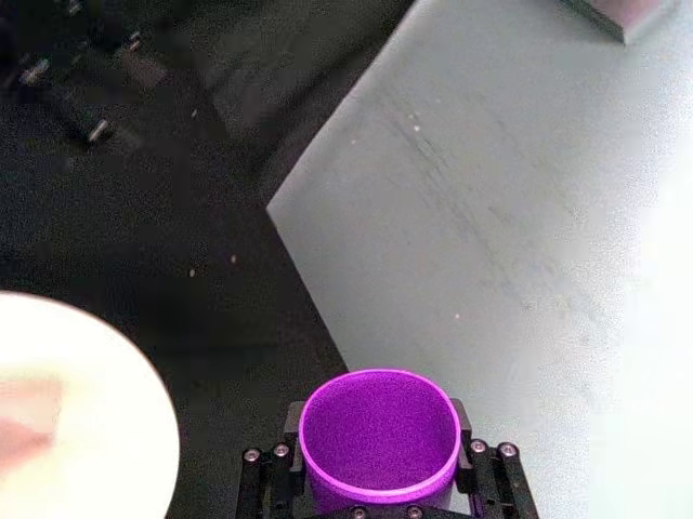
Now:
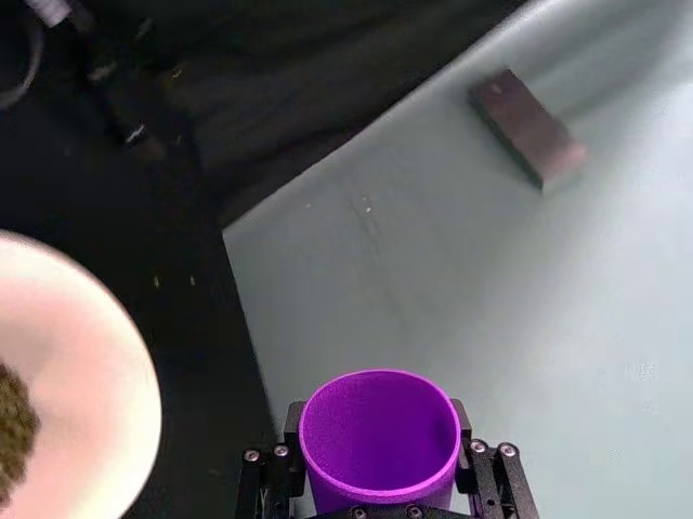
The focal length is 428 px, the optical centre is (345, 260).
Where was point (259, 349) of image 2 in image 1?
[338, 300]
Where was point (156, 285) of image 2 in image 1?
[192, 275]
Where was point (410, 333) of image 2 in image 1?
[490, 253]
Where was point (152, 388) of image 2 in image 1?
[163, 409]
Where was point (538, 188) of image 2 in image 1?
[618, 43]
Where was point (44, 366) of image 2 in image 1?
[60, 402]
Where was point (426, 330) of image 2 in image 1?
[506, 247]
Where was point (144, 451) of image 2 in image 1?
[158, 482]
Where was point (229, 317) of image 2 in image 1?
[281, 286]
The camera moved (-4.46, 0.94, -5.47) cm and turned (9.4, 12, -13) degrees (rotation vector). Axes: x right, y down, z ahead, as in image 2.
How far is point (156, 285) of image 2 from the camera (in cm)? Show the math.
Same point in image 1: (192, 275)
Lens distortion: small
With the camera's turn undone = (192, 275) rotated by (-9.4, -12, 13) degrees = (71, 301)
Disparity in x = 71 - 156 = -85 px
Pixels from centre = 71 - 345 = -274 px
Depth = (focal length * move right - pixels from centre * move ahead) / disparity = (428 * (-4.46) - (-274) * (-5.47)) / (-85) = (-1908.88 - 1498.78) / (-85) = -3407.66 / (-85) = 40.1 cm
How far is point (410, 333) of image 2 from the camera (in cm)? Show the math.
Same point in image 1: (490, 253)
Lens distortion: small
With the camera's turn undone = (490, 253) rotated by (-9.4, -12, 13) degrees = (388, 344)
Disparity in x = 388 - 410 = -22 px
Pixels from centre = 388 - 345 = 43 px
Depth = (focal length * move right - pixels from centre * move ahead) / disparity = (428 * (-4.46) - 43 * (-5.47)) / (-22) = (-1908.88 - (-235.21)) / (-22) = -1673.67 / (-22) = 76.1 cm
